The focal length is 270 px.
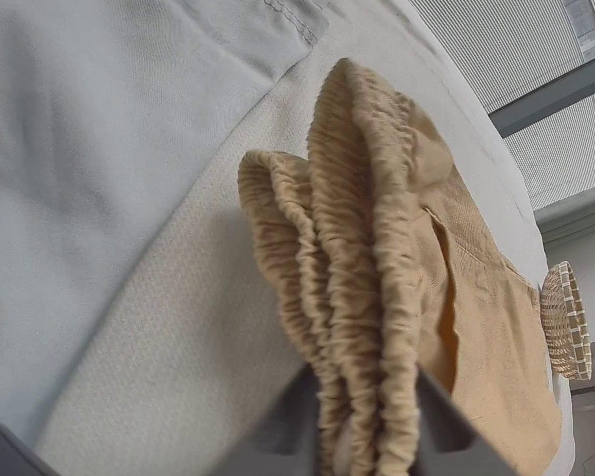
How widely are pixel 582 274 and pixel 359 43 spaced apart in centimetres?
206.9

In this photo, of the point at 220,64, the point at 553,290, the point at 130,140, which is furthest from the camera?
the point at 553,290

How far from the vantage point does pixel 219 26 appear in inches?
3.95

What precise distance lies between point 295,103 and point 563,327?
571 millimetres

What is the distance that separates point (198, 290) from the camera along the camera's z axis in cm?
8.6

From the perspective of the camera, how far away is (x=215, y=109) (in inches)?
3.98

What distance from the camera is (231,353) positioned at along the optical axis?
8.6cm

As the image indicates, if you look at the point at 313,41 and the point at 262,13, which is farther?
the point at 313,41

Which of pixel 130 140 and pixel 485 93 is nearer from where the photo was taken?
pixel 130 140

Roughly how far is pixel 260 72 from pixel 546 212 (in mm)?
1900

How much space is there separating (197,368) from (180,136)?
7.6 centimetres

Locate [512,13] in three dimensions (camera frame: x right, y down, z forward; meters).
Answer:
(0.832, -0.924, 0.626)

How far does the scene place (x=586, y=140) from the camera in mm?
827

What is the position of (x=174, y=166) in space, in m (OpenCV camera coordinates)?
(-0.042, -0.023, 0.086)

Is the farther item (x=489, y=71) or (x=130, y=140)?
(x=489, y=71)

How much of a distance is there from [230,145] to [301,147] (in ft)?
0.128

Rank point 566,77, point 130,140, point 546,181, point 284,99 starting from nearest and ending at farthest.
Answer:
point 130,140, point 284,99, point 566,77, point 546,181

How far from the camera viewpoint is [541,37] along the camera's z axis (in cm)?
64.3

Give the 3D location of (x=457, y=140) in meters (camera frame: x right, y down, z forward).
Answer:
(0.228, -0.141, 0.324)

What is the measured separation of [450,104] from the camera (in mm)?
368

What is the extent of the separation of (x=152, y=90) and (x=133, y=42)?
0.78 inches

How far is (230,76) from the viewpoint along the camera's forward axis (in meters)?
0.107

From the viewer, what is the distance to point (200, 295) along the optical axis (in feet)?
0.283
